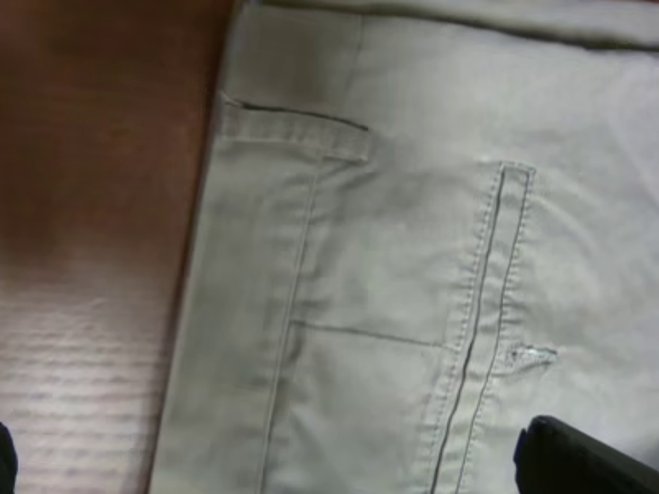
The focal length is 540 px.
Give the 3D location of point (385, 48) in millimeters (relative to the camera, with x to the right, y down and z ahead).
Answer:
(19, -71, 195)

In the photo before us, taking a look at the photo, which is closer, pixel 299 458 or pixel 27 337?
pixel 27 337

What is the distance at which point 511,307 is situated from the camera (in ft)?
0.70

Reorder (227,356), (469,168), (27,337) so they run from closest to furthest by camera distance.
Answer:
(27,337) < (227,356) < (469,168)

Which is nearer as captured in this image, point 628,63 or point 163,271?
point 163,271

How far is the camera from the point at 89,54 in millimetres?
159

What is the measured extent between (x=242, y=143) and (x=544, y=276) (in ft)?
0.42

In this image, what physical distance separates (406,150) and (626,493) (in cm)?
14.5

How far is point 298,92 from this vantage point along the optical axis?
18.5 cm

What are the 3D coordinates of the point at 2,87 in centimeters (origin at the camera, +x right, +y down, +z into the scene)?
(-9.9, -4.8, 15.1)

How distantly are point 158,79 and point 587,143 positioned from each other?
16.6cm

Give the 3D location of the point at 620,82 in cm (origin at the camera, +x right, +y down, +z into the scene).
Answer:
(11.5, -6.5, 22.7)

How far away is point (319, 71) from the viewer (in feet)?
0.61

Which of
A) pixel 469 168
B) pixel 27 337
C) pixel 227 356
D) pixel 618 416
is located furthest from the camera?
pixel 618 416

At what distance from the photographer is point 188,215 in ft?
0.58

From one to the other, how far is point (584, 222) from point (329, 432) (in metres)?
0.13

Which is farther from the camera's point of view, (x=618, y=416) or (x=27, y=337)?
(x=618, y=416)

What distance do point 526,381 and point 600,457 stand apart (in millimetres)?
142

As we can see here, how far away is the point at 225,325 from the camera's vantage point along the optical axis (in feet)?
0.61

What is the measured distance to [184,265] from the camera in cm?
17.8

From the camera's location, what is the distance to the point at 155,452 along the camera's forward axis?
18.2 cm

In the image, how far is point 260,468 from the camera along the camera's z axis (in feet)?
0.65

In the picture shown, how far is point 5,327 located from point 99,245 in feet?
0.13
